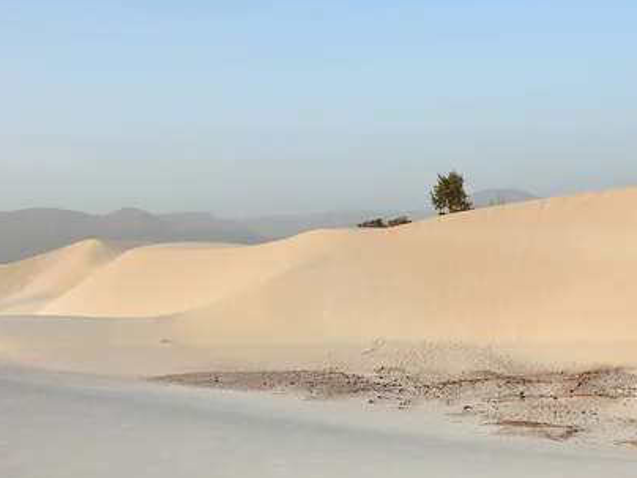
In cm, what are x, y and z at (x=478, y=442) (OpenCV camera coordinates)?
(235, 299, 1209)

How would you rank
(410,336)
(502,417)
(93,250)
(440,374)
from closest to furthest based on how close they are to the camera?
(502,417)
(440,374)
(410,336)
(93,250)

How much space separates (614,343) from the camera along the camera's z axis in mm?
23519

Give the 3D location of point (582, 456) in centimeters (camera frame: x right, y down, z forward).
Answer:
(345, 285, 1069)

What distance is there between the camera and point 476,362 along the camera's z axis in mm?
22887

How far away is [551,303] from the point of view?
27240mm

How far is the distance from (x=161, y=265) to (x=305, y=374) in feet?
80.0

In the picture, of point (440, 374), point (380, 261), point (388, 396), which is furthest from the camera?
point (380, 261)

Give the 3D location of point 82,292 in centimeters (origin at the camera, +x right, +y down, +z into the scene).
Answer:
(-1269, 290, 4568)

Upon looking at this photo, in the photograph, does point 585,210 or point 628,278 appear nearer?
point 628,278

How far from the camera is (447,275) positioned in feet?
98.9

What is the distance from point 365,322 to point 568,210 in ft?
38.0

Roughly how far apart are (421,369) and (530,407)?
21.8 feet

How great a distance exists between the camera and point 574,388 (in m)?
18.0

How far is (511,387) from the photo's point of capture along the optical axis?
18.5 m

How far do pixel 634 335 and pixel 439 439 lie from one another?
45.3 feet

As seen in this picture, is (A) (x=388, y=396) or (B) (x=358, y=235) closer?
(A) (x=388, y=396)

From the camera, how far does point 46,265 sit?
72.6m

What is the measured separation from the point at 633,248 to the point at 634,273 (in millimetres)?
2301

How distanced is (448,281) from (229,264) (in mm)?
13572

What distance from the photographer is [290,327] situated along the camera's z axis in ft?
91.5

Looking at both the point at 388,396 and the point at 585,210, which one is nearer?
the point at 388,396

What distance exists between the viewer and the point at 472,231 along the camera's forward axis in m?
33.7
